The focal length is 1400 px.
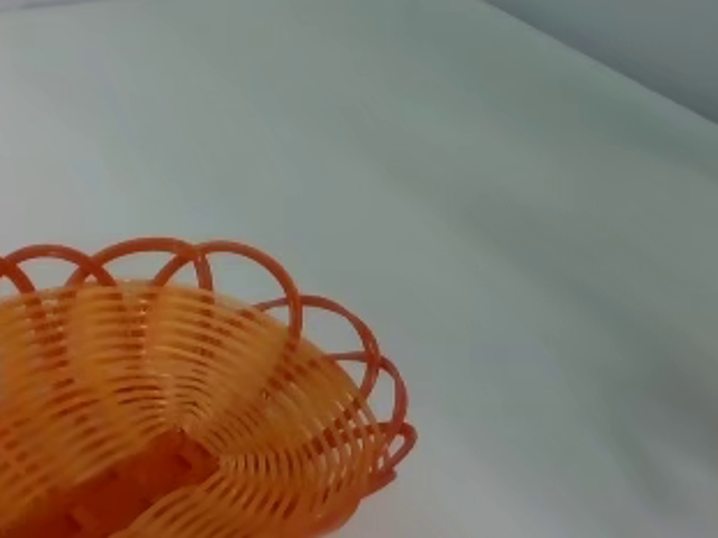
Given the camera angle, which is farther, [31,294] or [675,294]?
[675,294]

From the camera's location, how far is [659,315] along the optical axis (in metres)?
0.595

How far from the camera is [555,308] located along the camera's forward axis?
56.7cm

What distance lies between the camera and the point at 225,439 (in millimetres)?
398

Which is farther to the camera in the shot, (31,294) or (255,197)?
(255,197)

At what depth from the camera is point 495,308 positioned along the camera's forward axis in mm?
548

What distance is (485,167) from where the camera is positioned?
2.199 feet

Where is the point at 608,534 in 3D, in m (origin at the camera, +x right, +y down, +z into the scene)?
(0.077, 0.082, 0.445)

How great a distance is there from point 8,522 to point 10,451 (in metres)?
0.021

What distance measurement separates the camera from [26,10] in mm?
632

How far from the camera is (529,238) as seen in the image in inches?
24.25

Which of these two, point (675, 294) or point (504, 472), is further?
point (675, 294)

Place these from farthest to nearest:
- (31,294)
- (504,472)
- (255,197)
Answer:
(255,197) > (504,472) > (31,294)

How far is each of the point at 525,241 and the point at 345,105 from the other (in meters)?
0.120

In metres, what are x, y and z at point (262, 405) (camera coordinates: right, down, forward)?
(-0.028, 0.039, 0.406)

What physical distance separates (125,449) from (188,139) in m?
0.222

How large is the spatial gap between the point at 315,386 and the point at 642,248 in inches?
11.29

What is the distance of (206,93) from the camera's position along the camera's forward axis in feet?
2.054

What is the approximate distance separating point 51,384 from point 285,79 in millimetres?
322

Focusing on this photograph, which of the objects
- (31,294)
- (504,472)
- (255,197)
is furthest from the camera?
(255,197)

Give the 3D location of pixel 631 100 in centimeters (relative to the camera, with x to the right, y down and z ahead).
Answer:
(16.5, -10.2, 84.6)

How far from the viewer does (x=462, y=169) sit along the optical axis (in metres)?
0.657

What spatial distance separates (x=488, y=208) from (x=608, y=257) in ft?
0.191
